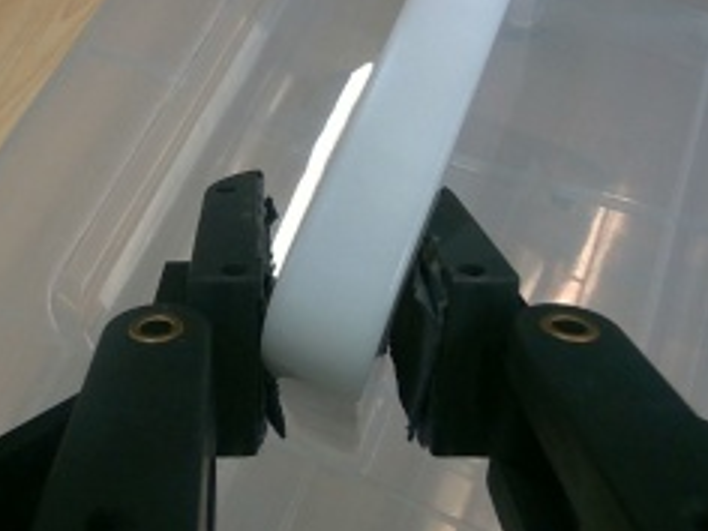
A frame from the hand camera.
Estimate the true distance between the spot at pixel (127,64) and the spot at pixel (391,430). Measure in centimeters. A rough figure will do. approx. 24 centimeters
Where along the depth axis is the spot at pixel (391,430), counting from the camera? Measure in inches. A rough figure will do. approx. 12 inches
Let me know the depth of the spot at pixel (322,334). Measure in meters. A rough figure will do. approx. 0.09 meters
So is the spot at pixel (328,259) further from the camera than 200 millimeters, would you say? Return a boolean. false
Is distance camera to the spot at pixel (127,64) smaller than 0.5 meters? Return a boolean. true
